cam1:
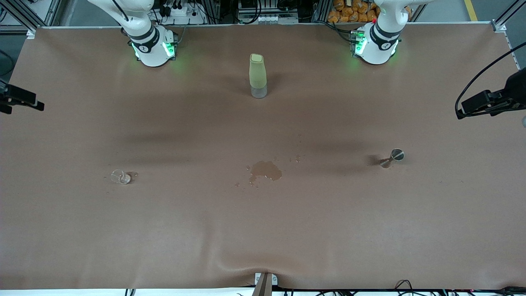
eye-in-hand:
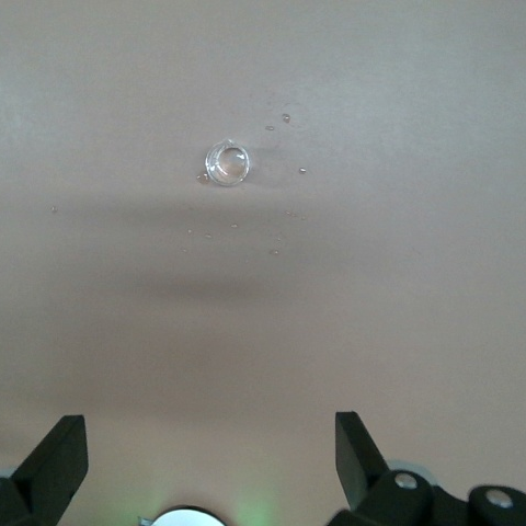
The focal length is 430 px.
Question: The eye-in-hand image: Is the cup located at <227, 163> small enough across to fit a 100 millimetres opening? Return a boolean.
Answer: true

